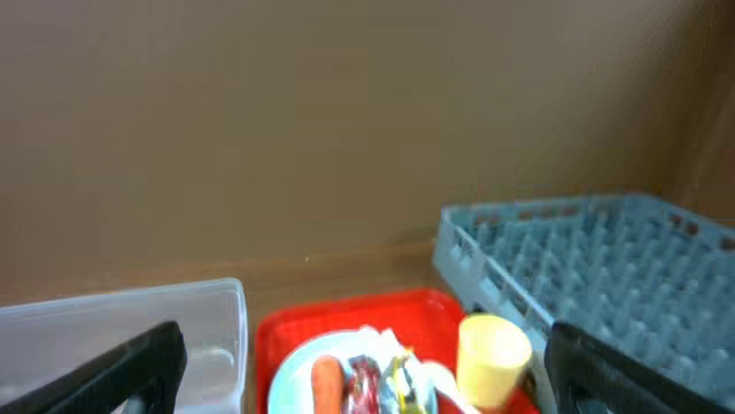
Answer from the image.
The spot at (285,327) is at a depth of 53.2 cm.
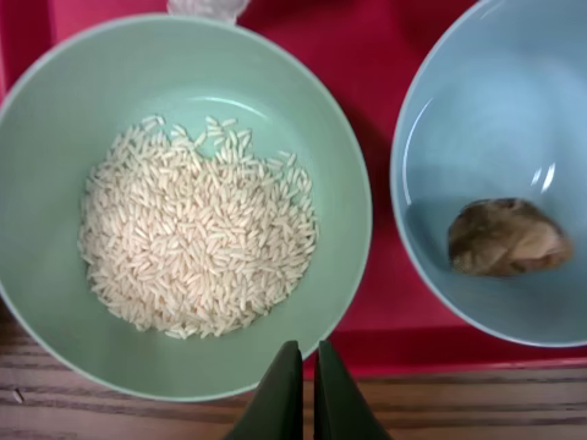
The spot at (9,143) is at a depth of 12.5 cm.
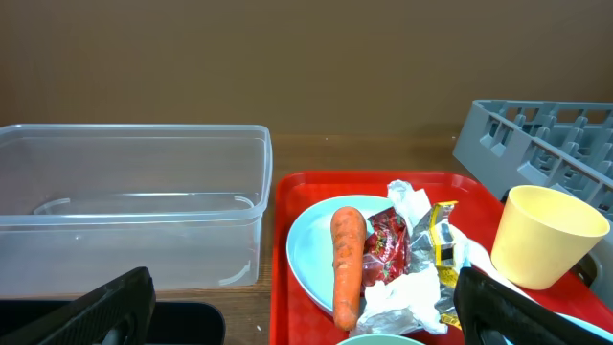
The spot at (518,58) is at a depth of 58.2 cm.
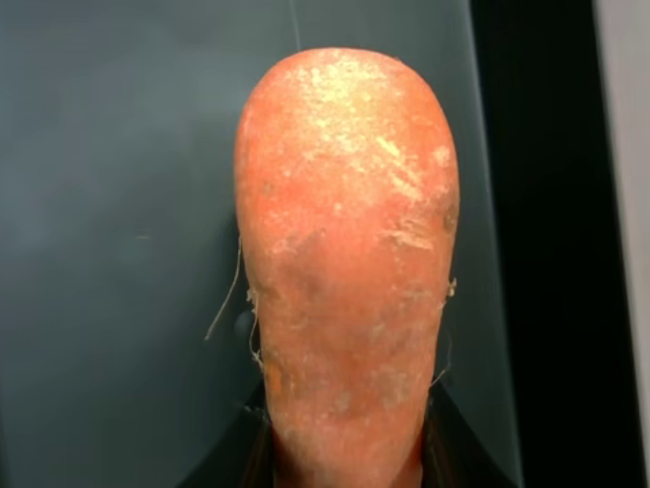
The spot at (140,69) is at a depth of 12.8 cm.
